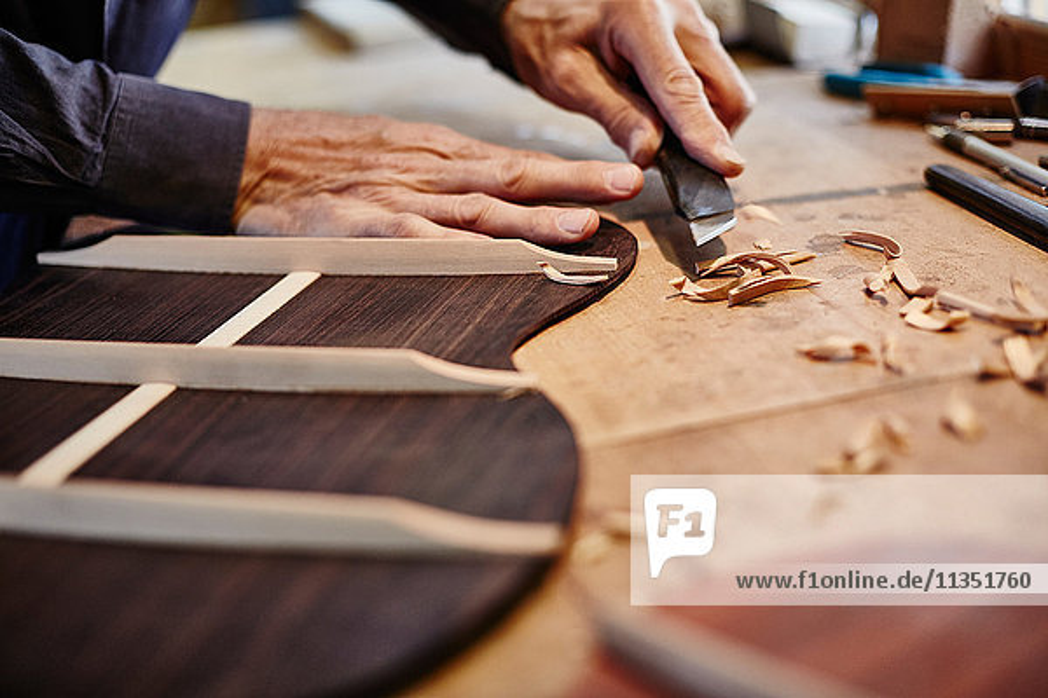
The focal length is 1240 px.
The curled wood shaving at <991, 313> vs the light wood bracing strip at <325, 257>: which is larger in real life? The light wood bracing strip.
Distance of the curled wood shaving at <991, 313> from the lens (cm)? 50.1 cm.
